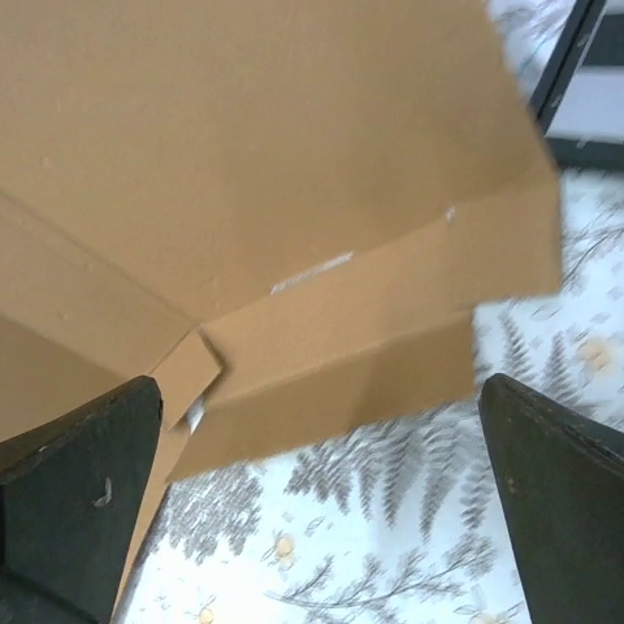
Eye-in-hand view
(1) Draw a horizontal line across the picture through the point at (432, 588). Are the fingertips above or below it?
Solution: Above.
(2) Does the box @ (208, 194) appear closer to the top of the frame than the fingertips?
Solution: Yes.
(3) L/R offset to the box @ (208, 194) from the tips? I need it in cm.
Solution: Left 5.9 cm.
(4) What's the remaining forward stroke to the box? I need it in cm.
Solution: Approx. 15.6 cm.
